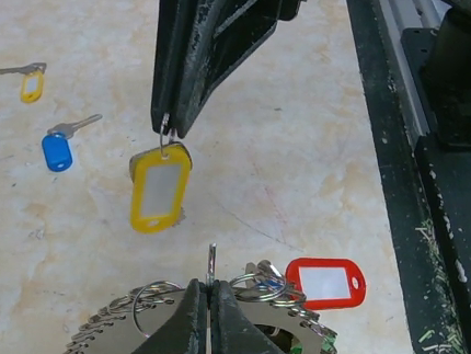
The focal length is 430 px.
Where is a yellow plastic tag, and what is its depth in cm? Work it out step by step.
Pixel: (160, 171)
Endpoints: (134, 187), (185, 187)
Size in pixels = 185 − 134 = 51 px
True size ≈ 2.0 cm
Depth = focal length × true size ÷ size in pixels = 430 × 2.0 ÷ 51 = 16.9 cm
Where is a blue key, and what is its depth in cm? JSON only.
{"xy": [55, 146], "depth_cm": 37.7}
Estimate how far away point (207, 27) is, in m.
0.142
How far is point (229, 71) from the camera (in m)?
0.174
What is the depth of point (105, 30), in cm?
51.4
